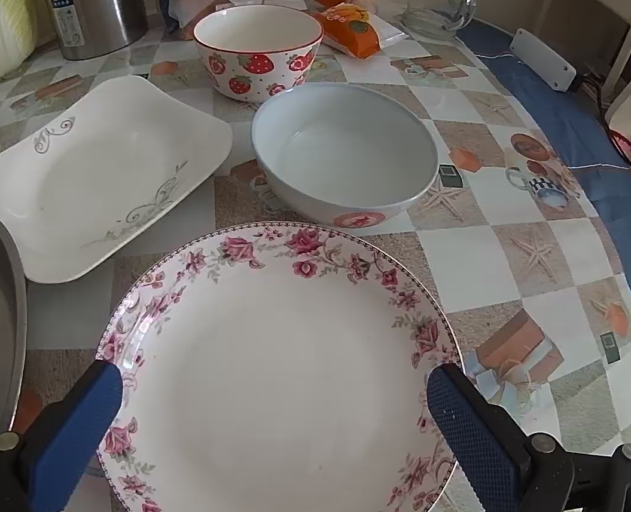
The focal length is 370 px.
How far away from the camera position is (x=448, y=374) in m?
0.098

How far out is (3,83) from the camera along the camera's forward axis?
312mm

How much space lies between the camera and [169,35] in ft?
1.215

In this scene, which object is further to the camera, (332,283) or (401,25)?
(401,25)

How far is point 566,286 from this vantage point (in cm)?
23.7

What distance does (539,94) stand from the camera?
1.303ft

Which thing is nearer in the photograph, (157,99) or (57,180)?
(57,180)

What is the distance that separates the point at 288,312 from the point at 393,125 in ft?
0.473

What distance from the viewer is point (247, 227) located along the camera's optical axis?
0.193 m

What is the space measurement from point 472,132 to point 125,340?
333mm

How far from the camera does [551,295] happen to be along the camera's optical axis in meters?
0.231

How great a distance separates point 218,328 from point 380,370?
88 mm

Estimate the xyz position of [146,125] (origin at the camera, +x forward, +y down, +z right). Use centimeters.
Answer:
(25.9, -10.6, -13.3)

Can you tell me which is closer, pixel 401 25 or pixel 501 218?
pixel 501 218

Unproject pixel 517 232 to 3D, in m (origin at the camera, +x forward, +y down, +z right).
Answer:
(0.257, -0.018, 0.159)

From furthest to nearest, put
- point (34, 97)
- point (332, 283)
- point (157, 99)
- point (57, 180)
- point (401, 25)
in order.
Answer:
point (401, 25) → point (34, 97) → point (157, 99) → point (57, 180) → point (332, 283)

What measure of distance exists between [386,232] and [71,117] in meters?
0.272

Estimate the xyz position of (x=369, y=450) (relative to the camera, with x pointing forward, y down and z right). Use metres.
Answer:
(0.161, 0.095, 0.029)

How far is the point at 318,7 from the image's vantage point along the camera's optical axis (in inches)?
17.62

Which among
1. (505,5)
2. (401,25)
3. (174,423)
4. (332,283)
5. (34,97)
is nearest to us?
(174,423)

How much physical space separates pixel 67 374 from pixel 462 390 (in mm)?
194

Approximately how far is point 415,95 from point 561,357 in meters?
0.273

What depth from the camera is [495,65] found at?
417 millimetres
